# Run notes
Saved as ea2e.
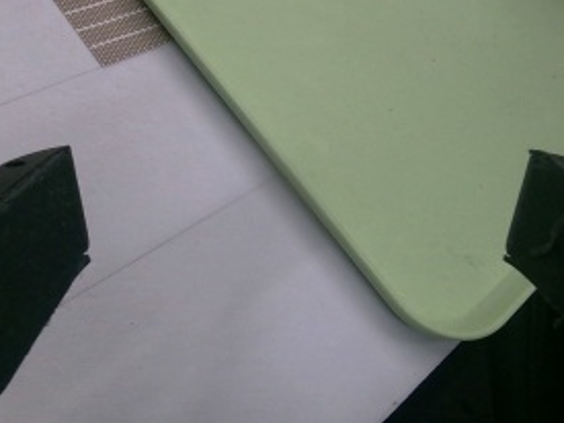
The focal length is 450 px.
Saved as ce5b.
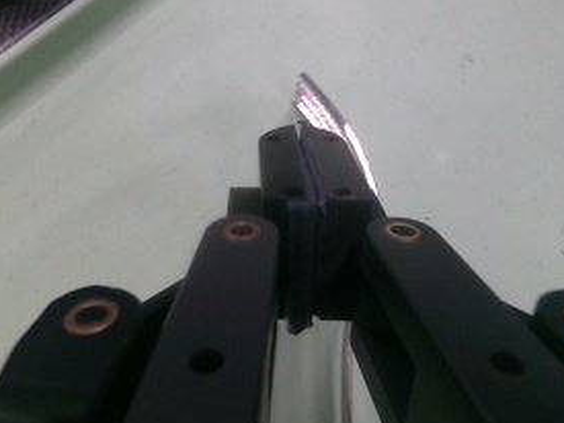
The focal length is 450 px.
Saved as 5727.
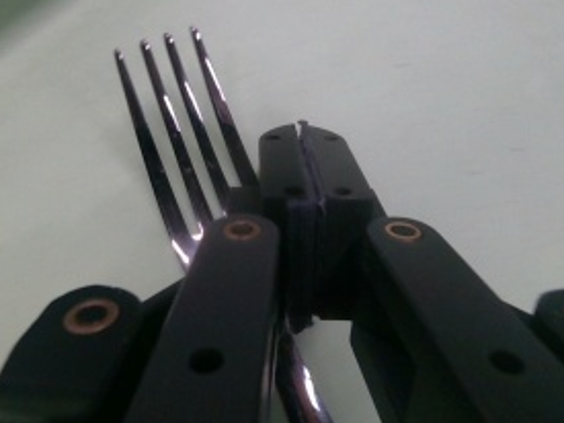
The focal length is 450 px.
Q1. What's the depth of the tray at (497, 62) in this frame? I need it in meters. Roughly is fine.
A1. About 0.12 m

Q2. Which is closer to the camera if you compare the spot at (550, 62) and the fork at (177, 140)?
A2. The fork at (177, 140)

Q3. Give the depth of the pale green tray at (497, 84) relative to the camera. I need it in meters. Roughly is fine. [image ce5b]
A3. About 0.15 m

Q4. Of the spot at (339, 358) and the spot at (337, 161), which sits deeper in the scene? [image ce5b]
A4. The spot at (339, 358)

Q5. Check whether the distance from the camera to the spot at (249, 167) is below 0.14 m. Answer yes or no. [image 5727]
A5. Yes

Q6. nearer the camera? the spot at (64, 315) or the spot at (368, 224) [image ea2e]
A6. The spot at (64, 315)

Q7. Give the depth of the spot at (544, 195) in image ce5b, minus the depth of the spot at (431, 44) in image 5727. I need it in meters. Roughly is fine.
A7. 0.03 m

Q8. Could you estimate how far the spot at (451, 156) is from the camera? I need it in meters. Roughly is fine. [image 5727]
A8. About 0.12 m

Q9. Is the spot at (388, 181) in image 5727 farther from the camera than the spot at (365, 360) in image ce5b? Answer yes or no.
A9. Yes

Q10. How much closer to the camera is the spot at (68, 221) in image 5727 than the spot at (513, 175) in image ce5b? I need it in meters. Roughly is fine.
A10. 0.05 m

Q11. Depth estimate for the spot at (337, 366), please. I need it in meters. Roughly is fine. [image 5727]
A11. About 0.10 m

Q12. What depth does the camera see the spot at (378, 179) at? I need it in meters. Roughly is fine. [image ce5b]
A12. About 0.14 m

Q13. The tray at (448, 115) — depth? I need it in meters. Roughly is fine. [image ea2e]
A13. About 0.25 m

